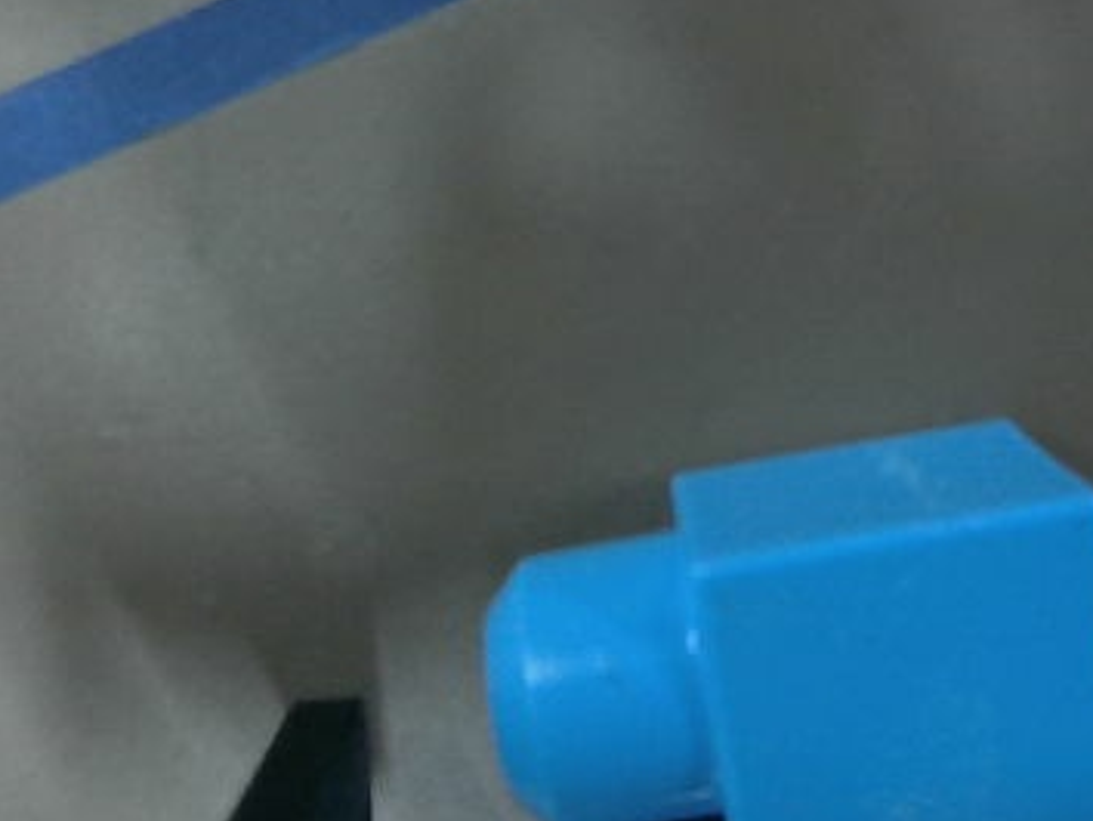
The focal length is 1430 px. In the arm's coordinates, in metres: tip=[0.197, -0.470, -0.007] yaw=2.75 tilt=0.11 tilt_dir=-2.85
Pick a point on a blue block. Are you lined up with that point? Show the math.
Blue block: at (859, 671)
Going straight down, the gripper lands at: (804, 728)
Offset right in the image ≈ 0.000 m
Offset up in the image ≈ 0.018 m
Image right, in the arm's axes = (cos(yaw), sin(yaw)) = (cos(2.75), sin(2.75)) = (-0.924, 0.382)
Image up, in the arm's axes = (-sin(yaw), cos(yaw)) = (-0.382, -0.924)
Move = offset right × image right + offset up × image up = 0.000 × (-0.924, 0.382) + 0.018 × (-0.382, -0.924) = (-0.007, -0.017) m
Target = tip + move = (0.197, -0.470) + (-0.007, -0.017) = (0.190, -0.487) m
Length of the move = √((-0.007)² + (-0.017)²) = 0.018 m
Lined up (within 0.02 m)? 0.018 < 0.02, so yes
